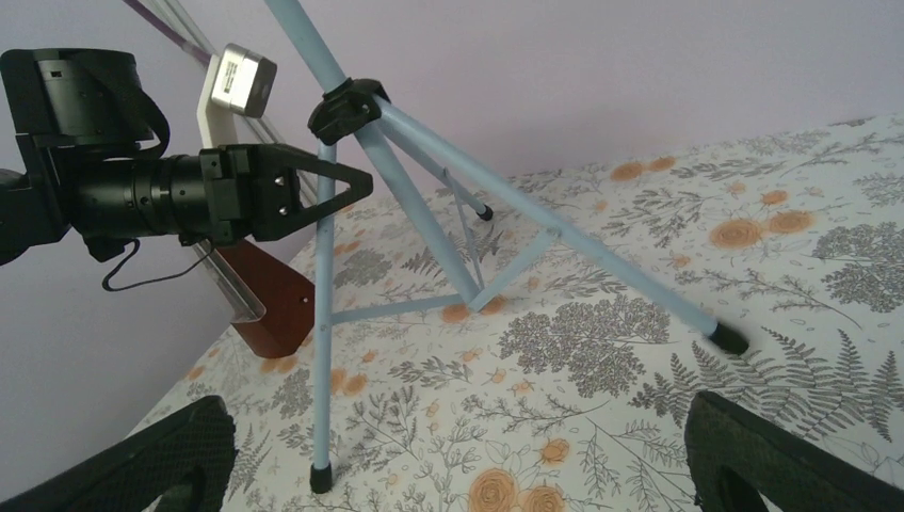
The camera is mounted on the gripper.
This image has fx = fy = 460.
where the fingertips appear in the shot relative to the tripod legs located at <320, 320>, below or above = below
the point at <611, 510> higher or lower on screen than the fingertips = lower
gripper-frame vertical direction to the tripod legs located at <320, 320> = down
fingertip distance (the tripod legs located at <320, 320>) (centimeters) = 30.1
